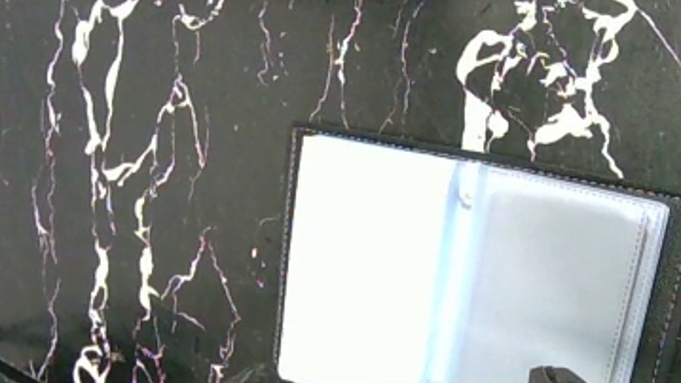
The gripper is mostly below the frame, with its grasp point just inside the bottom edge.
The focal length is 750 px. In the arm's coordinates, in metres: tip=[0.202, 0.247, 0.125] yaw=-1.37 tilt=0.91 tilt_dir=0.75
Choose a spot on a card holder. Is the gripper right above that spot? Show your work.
Card holder: at (446, 273)
Going straight down, the gripper lands at: (591, 311)
Offset right in the image ~ -0.052 m
Offset up in the image ~ 0.009 m
Image right, in the arm's axes = (cos(yaw), sin(yaw)) = (cos(-1.37), sin(-1.37)) = (0.199, -0.980)
Image up, in the arm's axes = (-sin(yaw), cos(yaw)) = (0.980, 0.199)
Move = offset right * image right + offset up * image up = -0.052 * (0.199, -0.980) + 0.009 * (0.980, 0.199) = (-0.002, 0.053) m
Target = tip + move = (0.202, 0.247) + (-0.002, 0.053) = (0.200, 0.300) m
Distance to move = sqrt((-0.002)**2 + 0.053**2) = 0.053 m
Lined up (within 0.02 m)? 0.053 >= 0.02, so no
